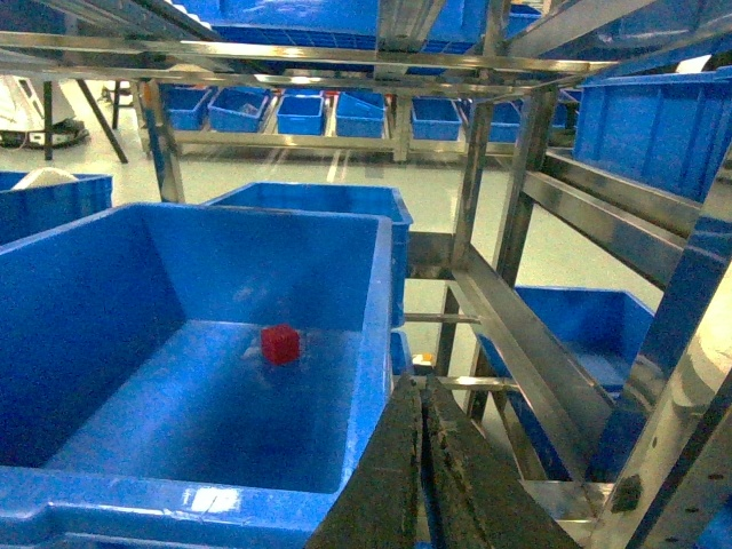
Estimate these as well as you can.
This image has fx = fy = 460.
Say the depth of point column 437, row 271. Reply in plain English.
103.8 cm.
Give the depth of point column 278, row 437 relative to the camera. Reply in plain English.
Roughly 45.8 cm from the viewpoint.
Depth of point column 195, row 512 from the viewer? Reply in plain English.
Around 16.2 cm.
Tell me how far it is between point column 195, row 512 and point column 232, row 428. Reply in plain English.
Roughly 32.4 cm in a straight line.
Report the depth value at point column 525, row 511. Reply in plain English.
The camera is 6.5 cm from point column 525, row 511.
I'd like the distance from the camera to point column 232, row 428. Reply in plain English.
Estimated at 46.8 cm.
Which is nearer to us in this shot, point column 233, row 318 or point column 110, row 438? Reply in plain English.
It's point column 110, row 438.
